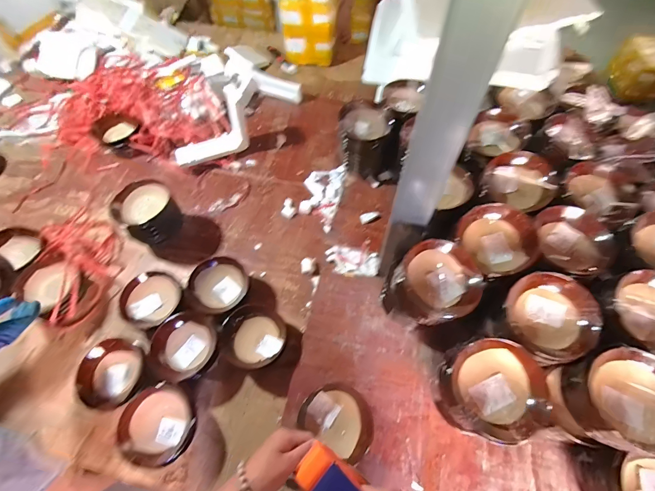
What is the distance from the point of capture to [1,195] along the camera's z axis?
1168mm

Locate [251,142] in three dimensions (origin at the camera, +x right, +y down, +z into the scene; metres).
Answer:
(-0.299, -0.404, 1.246)

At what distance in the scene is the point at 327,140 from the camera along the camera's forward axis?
1.222 metres

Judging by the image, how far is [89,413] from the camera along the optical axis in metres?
0.785

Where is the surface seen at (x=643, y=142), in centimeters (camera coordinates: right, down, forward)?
(85.4, -27.8, 84.2)

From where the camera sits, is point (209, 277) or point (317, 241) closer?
point (209, 277)

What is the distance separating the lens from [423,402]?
30.30 inches

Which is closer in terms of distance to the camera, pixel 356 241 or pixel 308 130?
pixel 356 241

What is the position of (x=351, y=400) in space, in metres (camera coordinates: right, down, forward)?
(0.054, 0.356, 0.727)

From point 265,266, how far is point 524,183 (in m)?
0.747

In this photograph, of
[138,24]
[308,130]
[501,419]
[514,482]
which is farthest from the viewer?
[138,24]

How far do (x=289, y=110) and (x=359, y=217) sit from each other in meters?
0.595

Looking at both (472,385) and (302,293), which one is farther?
(302,293)

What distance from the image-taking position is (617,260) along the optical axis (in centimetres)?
68.2

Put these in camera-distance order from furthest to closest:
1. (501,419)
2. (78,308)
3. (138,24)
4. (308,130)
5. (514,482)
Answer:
(138,24) → (308,130) → (78,308) → (514,482) → (501,419)

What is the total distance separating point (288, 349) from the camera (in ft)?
2.806

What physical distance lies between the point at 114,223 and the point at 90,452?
60.9cm

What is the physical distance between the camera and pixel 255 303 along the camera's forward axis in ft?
2.814

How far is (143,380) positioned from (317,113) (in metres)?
1.075

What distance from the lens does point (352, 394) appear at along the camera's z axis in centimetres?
73.0

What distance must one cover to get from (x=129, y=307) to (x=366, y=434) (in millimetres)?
690

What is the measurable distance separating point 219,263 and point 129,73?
3.142 feet

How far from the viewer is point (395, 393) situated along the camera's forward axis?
0.784 m
